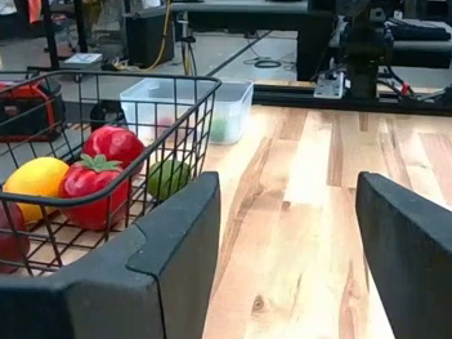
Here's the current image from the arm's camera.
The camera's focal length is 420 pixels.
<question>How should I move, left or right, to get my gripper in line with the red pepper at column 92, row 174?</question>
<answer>I'd say left.</answer>
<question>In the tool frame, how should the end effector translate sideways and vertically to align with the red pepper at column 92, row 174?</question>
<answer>Move the gripper 16.1 cm to the left and 12.9 cm down.</answer>
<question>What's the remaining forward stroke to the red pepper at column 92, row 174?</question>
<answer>Approx. 25.1 cm.</answer>
